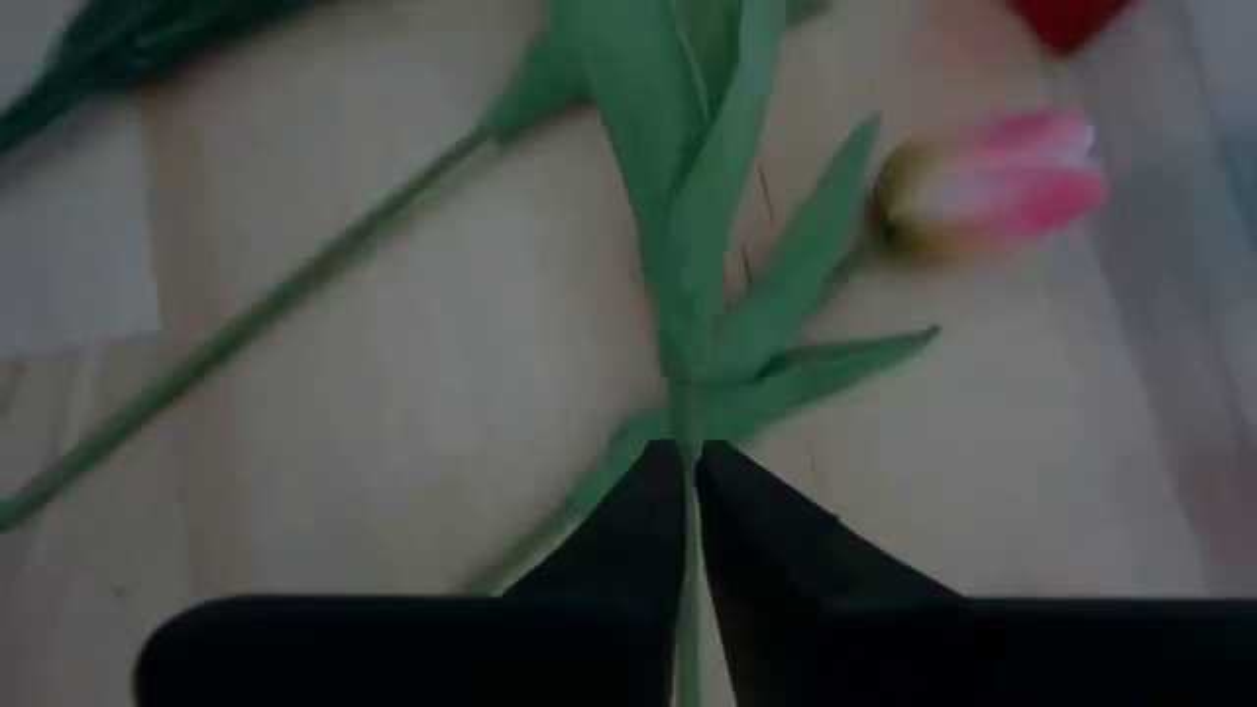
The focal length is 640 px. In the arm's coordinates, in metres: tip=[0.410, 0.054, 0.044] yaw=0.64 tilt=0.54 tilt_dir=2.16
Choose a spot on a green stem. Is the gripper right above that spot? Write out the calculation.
Green stem: at (692, 374)
Spot straight below the gripper: (669, 467)
Offset right in the picture ≈ 0.005 m
Offset up in the picture ≈ 0.023 m
Picture right, in the arm's axes = (cos(yaw), sin(yaw)) = (cos(0.64), sin(0.64)) = (0.802, 0.597)
Picture up, in the arm's axes = (-sin(yaw), cos(yaw)) = (-0.597, 0.802)
Move = offset right × picture right + offset up × picture up = 0.005 × (0.802, 0.597) + 0.023 × (-0.597, 0.802) = (-0.010, 0.021) m
Target = tip + move = (0.410, 0.054) + (-0.010, 0.021) = (0.400, 0.075) m
Distance to move = √((-0.010)² + 0.021²) = 0.023 m
Lined up (within 0.02 m)? 0.023 ≥ 0.02, so no
